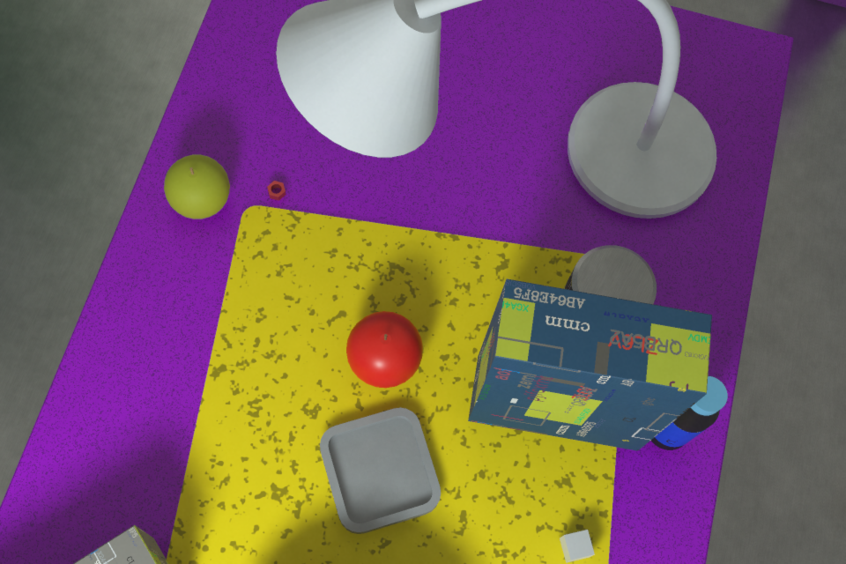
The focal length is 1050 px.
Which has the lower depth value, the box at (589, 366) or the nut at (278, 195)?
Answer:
box
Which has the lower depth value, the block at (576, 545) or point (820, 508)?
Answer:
block at (576, 545)
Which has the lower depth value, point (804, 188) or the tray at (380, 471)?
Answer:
tray at (380, 471)
